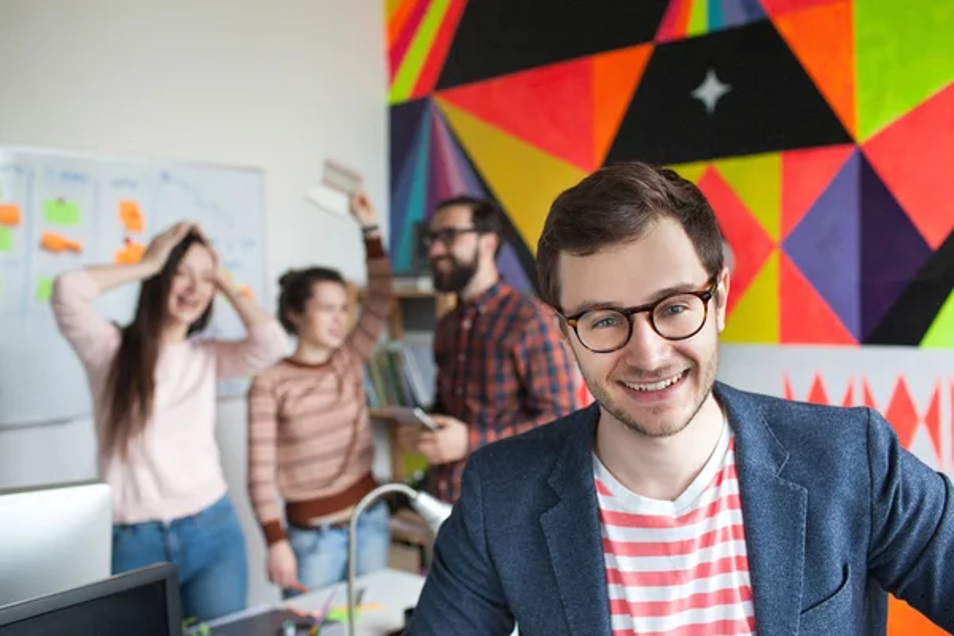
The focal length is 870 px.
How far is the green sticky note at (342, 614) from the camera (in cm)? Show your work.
Edges: (327, 614), (359, 613)
Real span ≈ 7.4 cm
Span in the image = √((359 - 327)² + (614 - 613)²) = 32 px
Depth = focal length · real span / span in the image = 870 · 7.4 / 32 = 201.2 cm
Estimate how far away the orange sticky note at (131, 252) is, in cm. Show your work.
Edges: (115, 252), (144, 252)
Real span ≈ 10.3 cm
Span in the image = 144 - 115 = 29 px
Depth = focal length · real span / span in the image = 870 · 10.3 / 29 = 309.0 cm
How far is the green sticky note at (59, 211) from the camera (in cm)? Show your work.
Edges: (43, 211), (79, 211)
Real span ≈ 12.4 cm
Span in the image = 79 - 43 = 36 px
Depth = focal length · real span / span in the image = 870 · 12.4 / 36 = 299.7 cm
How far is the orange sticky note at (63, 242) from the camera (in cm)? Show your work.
Edges: (40, 238), (81, 251)
Real span ≈ 14.4 cm
Span in the image = √((81 - 40)² + (251 - 238)²) = 43 px
Depth = focal length · real span / span in the image = 870 · 14.4 / 43 = 291.3 cm
